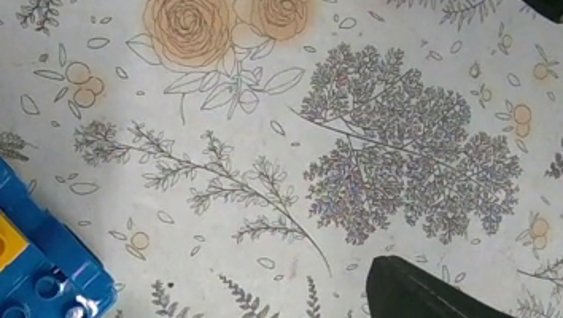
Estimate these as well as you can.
[INFO] camera-nearest of point [81, 116] and point [274, 250]: Point [81, 116]
[INFO] camera-nearest of point [2, 229] and point [452, 127]: Point [2, 229]
[INFO] camera-nearest of point [312, 183] and point [67, 290]: Point [67, 290]
[INFO] point [31, 245] distance to camera: 0.222 m
[INFO] dist point [31, 245] to point [312, 183]: 0.132 m
